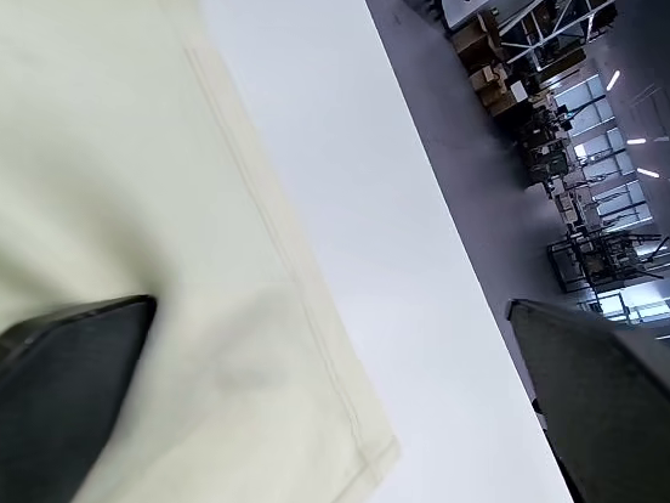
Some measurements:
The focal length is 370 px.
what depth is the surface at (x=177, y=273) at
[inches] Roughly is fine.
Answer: Approximately 4 in
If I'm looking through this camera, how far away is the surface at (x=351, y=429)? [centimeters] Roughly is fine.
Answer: Approximately 13 cm
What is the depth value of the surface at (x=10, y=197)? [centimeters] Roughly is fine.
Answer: Approximately 8 cm
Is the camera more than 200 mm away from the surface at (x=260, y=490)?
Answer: No
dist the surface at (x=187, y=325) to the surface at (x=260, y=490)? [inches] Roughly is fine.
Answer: Approximately 2 in
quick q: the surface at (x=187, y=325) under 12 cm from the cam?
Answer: Yes
